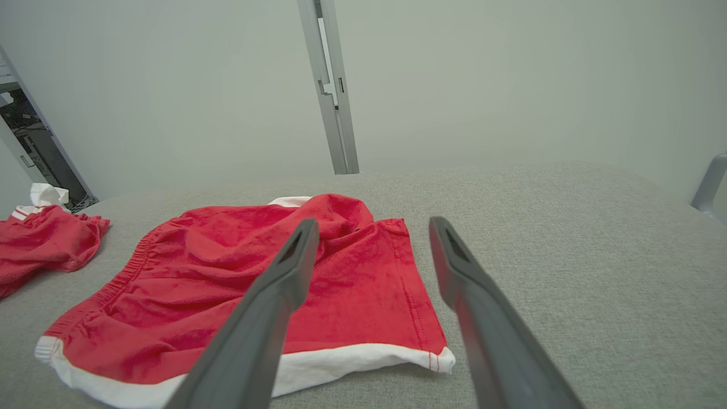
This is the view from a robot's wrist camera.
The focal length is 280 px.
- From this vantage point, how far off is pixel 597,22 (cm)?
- 56.4 centimetres
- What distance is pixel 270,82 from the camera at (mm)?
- 728 millimetres
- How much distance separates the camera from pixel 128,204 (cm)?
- 52.9 centimetres
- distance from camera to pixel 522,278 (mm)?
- 245 millimetres
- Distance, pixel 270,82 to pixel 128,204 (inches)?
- 16.9 inches
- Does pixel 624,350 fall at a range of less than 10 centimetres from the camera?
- no
